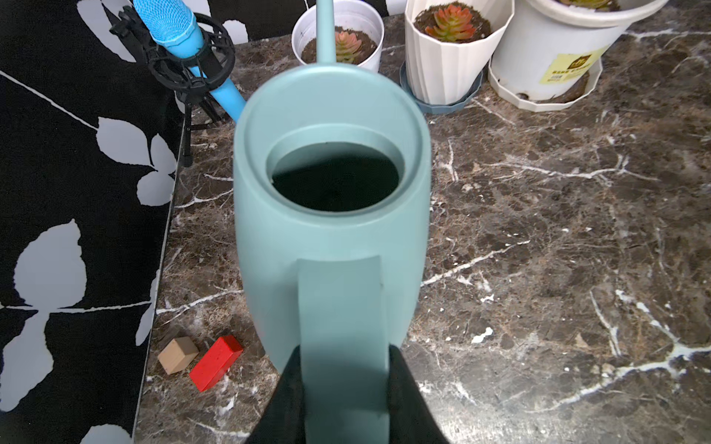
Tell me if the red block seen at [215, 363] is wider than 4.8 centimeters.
No.
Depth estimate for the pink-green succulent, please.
35.9 centimeters.
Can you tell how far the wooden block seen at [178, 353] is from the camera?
32.4 centimeters.
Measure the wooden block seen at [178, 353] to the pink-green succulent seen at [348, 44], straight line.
45.8 centimeters.
